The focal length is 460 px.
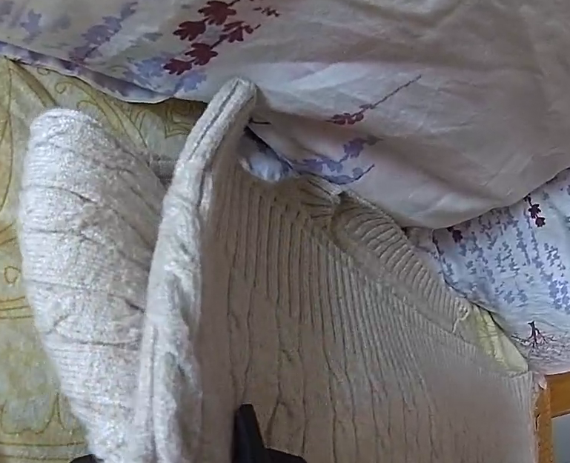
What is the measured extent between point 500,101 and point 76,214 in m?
0.145

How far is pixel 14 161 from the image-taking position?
11.6cm

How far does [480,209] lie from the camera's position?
23.1 centimetres

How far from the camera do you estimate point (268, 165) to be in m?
0.200

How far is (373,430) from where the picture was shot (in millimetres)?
176

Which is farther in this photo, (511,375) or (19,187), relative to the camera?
(511,375)

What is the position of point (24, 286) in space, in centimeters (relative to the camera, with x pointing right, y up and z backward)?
(-6.7, -1.3, -10.3)

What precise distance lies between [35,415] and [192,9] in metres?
0.111

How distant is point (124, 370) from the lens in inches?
3.71

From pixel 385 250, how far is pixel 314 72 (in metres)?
0.139

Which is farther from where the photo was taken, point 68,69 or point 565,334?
point 565,334

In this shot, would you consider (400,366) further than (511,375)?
No

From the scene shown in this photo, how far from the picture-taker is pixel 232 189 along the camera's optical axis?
17.0cm

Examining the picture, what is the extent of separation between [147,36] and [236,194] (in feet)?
0.238

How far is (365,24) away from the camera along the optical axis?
0.115 meters

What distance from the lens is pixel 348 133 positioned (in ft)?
0.544

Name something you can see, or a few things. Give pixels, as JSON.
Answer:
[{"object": "beige cable-knit sweater", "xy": [340, 345]}]

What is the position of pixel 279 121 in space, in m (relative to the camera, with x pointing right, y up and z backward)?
(-0.001, 0.042, -0.170)
